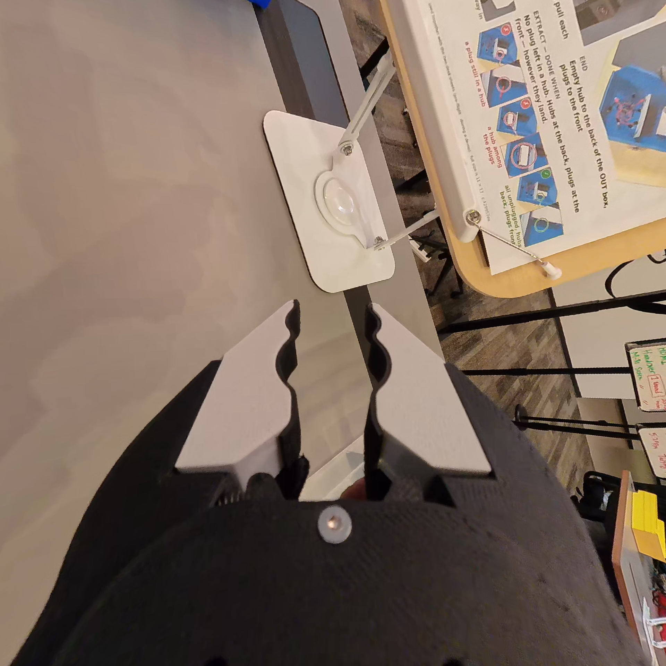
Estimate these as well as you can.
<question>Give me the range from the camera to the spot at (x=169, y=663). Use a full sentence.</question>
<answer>Along the camera's viewing axis, the spot at (x=169, y=663) is 36 millimetres out.</answer>
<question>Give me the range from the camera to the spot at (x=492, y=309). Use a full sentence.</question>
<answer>Along the camera's viewing axis, the spot at (x=492, y=309) is 2576 millimetres out.</answer>
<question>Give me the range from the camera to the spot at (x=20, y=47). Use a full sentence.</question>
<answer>Along the camera's viewing axis, the spot at (x=20, y=47) is 202 millimetres out.</answer>
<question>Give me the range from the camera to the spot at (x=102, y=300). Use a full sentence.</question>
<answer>Along the camera's viewing axis, the spot at (x=102, y=300) is 211 millimetres out.</answer>
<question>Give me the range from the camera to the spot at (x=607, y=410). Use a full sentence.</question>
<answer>Along the camera's viewing axis, the spot at (x=607, y=410) is 3803 millimetres out.</answer>
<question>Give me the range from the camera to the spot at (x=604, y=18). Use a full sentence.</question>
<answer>Along the camera's viewing axis, the spot at (x=604, y=18) is 211 millimetres out.</answer>
